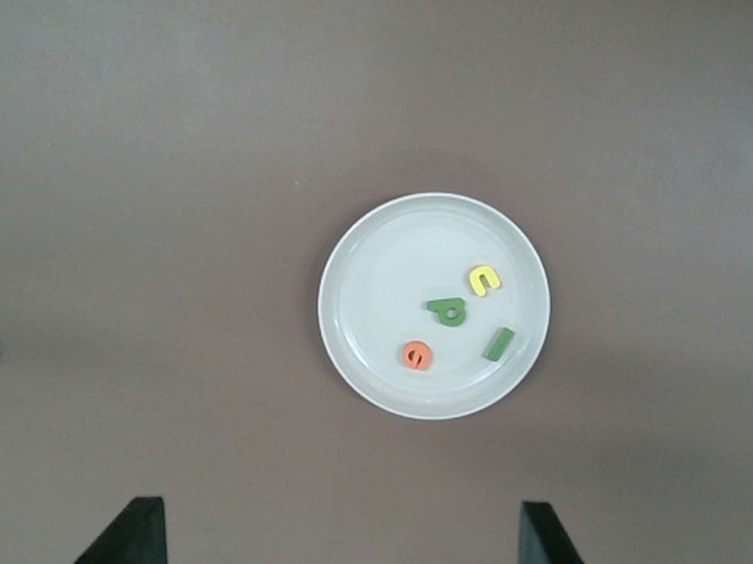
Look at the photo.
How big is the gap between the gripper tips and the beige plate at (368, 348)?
38.0 cm.
